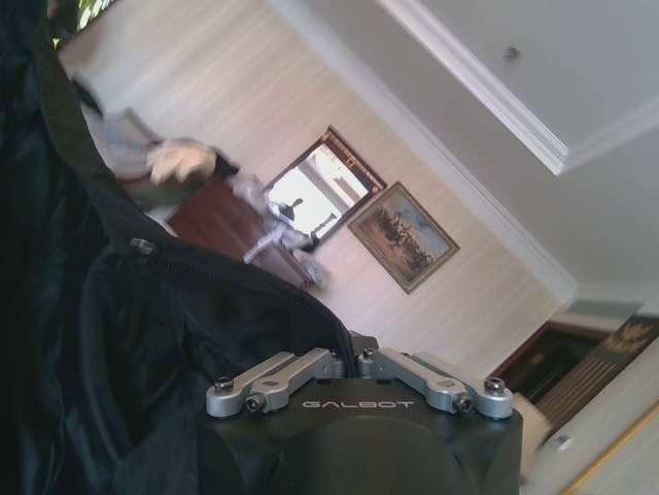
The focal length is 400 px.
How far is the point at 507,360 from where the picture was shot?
340.7 centimetres

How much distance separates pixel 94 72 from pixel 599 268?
15.625 feet

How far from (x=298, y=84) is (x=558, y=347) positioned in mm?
3251

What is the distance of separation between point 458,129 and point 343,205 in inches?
44.71

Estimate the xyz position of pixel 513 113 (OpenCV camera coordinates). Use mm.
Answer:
(1238, -893, 2629)

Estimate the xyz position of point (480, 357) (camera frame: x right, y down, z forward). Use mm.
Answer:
(1352, 932, 3488)

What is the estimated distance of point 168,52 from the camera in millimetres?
3845

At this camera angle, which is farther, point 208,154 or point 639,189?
point 208,154

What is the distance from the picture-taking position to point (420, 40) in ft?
8.919

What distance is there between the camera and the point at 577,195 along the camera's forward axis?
2.592m

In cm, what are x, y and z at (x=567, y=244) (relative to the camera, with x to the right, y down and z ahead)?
(190.4, -3.9, 313.5)

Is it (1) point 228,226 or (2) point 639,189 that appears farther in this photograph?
(1) point 228,226

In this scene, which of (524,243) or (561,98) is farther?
(524,243)

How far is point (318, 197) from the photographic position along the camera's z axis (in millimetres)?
3609

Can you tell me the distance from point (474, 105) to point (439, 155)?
2.910 ft

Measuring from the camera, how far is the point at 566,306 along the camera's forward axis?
3.410 metres

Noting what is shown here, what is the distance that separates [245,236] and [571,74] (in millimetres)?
2341

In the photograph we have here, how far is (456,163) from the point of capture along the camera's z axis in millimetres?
3621

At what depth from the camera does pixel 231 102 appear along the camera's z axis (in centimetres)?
377.4

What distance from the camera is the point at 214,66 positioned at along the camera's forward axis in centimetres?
381.2

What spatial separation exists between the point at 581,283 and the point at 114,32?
489.5cm
